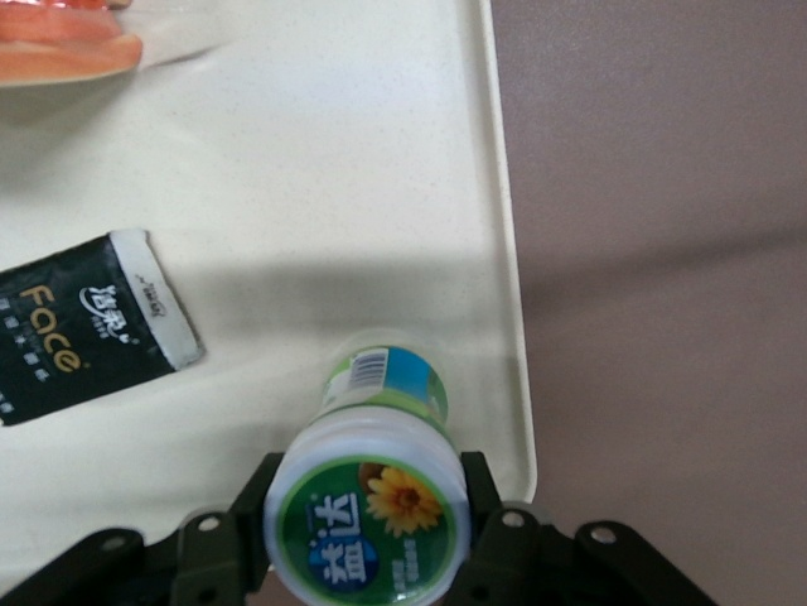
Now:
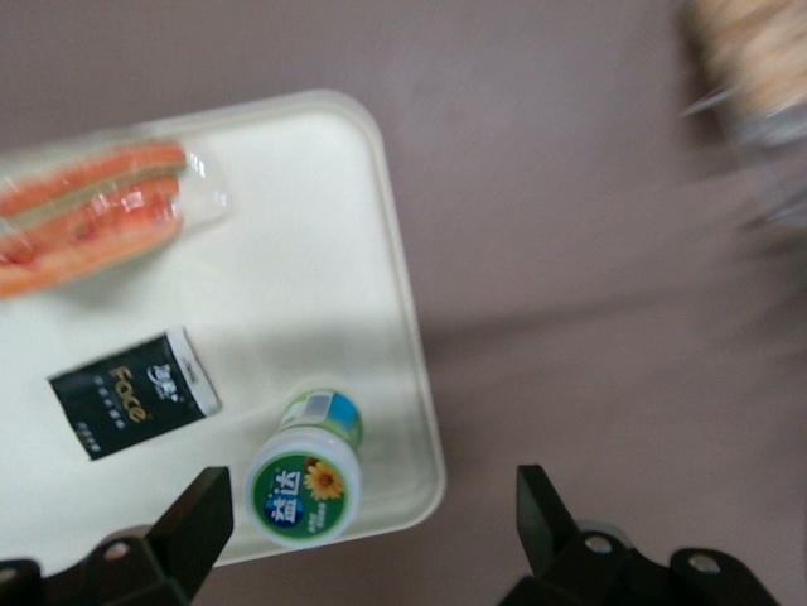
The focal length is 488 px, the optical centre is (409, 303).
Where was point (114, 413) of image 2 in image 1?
[31, 358]
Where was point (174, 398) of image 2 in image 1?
[124, 339]
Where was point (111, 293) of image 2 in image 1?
[33, 169]
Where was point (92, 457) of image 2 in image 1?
[5, 422]
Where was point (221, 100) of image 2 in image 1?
out of view
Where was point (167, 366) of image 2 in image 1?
[111, 289]
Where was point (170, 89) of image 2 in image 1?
out of view
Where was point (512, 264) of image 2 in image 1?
[679, 153]
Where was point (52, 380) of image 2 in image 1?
out of view
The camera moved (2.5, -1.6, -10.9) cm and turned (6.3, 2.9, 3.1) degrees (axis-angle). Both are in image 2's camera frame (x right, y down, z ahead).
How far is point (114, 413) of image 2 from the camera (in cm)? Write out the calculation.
In image 1: (31, 358)
Lens distortion: small
With the camera's turn undone = (31, 358) rotated by (-6.3, -2.9, -3.1) degrees = (-14, 439)
Shift in x = -14 - 114 = -128 px
Pixels from centre = -14 - 409 = -423 px
Depth = (focal length * move right - pixels from centre * move ahead) / shift = (488 * 2.5 - (-423) * (-10.9)) / (-128) = (1220 - 4610.7) / (-128) = -3390.7 / (-128) = 26.5 cm
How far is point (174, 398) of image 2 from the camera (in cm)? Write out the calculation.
In image 1: (124, 339)
Lens distortion: small
With the camera's turn undone = (124, 339) rotated by (-6.3, -2.9, -3.1) degrees = (89, 413)
Shift in x = 89 - 174 = -85 px
Pixels from centre = 89 - 409 = -320 px
Depth = (focal length * move right - pixels from centre * move ahead) / shift = (488 * 2.5 - (-320) * (-10.9)) / (-85) = (1220 - 3488) / (-85) = -2268 / (-85) = 26.7 cm
